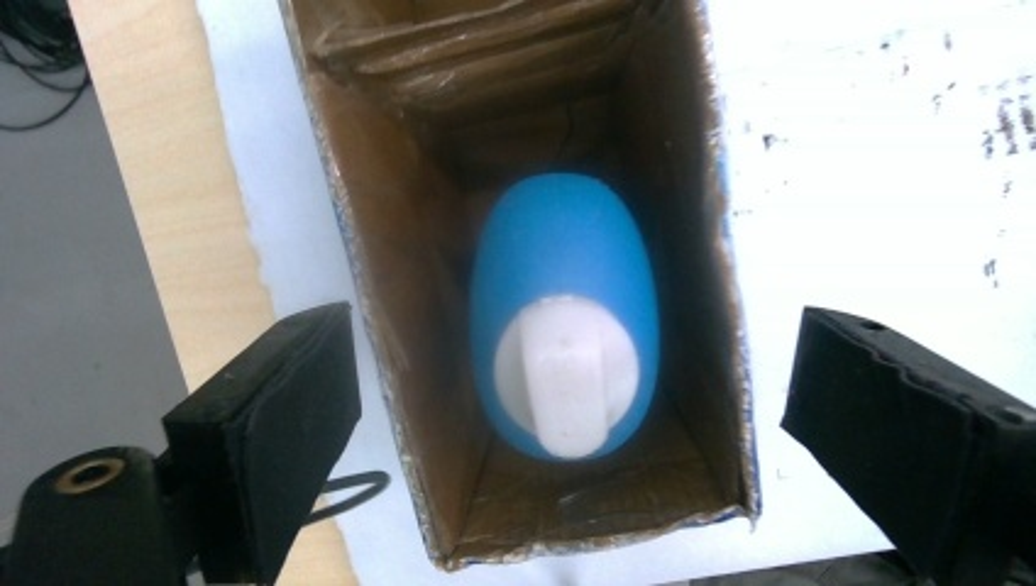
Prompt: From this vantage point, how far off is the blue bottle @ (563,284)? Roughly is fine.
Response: Close to 0.13 metres.

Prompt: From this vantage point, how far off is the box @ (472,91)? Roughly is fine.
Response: Close to 0.22 metres.

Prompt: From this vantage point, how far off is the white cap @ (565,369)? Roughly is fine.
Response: Close to 0.11 metres.

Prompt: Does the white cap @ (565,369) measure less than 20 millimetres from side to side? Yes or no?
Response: no

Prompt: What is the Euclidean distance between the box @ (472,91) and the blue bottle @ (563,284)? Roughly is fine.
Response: The distance is about 0.13 metres.

